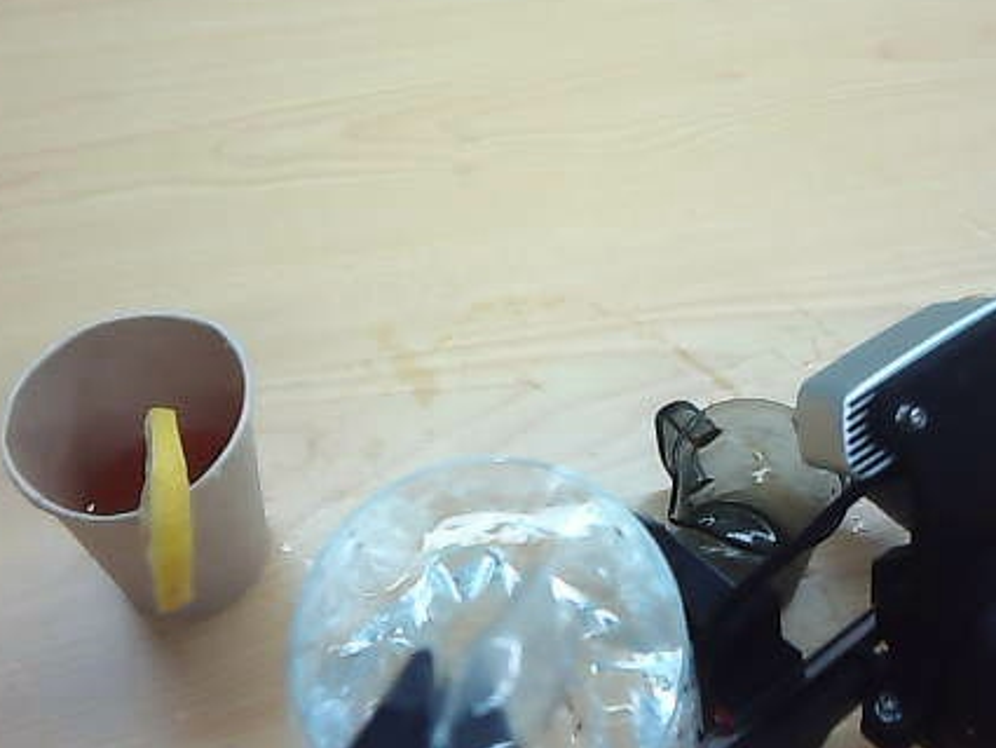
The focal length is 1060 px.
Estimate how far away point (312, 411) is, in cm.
43.7
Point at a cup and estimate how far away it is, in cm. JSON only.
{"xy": [71, 434], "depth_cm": 35.7}
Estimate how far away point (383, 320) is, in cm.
47.0
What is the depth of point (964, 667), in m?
0.282
